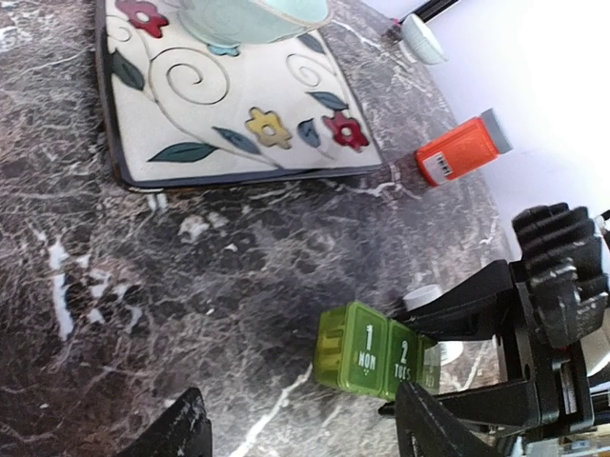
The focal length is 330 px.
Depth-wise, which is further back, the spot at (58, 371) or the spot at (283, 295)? the spot at (283, 295)
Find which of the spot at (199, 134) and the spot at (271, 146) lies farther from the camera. the spot at (271, 146)
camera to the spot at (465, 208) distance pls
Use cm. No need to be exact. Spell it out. forty-two centimetres
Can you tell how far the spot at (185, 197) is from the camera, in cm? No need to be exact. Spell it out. sixteen centimetres
